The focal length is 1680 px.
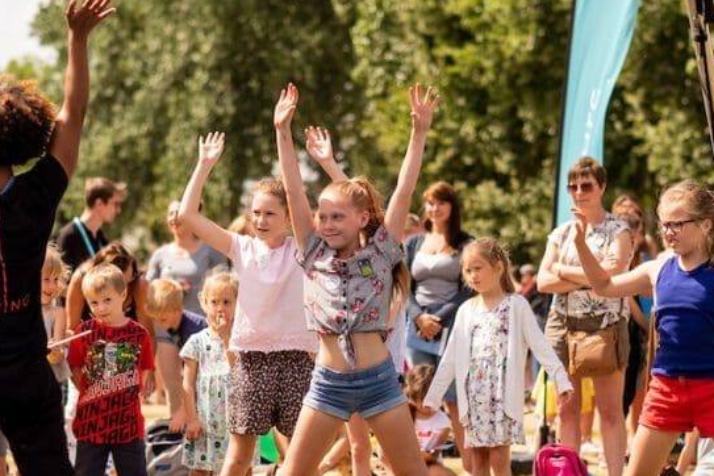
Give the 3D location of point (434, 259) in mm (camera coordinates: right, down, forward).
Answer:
(531, 148, 11503)

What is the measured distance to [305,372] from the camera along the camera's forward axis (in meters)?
8.68

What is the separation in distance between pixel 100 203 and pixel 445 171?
2523cm

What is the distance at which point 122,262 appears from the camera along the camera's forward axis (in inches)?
402

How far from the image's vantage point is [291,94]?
24.8 ft

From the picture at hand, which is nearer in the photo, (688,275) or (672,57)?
(688,275)

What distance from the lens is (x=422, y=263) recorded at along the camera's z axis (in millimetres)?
11612

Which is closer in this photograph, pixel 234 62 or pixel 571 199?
pixel 571 199

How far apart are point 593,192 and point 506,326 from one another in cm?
123

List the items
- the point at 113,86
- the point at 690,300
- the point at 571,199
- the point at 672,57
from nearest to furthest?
the point at 690,300, the point at 571,199, the point at 672,57, the point at 113,86

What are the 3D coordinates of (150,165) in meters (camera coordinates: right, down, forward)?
(-5.58, -1.97, 45.38)

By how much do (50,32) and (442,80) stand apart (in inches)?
605

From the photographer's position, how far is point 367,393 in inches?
293

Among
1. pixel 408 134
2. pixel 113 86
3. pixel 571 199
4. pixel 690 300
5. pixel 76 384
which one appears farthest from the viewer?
pixel 113 86

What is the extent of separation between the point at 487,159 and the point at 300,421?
29.5 metres

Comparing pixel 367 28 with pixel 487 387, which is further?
pixel 367 28

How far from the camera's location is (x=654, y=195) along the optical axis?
3563cm

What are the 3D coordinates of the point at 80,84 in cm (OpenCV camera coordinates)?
(-109, -60, 661)

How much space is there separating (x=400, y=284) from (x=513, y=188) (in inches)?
1133

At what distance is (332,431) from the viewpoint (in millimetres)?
7546

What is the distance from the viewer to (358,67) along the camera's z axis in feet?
124

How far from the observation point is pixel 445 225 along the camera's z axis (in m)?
11.4

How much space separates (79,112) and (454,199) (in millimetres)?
5069
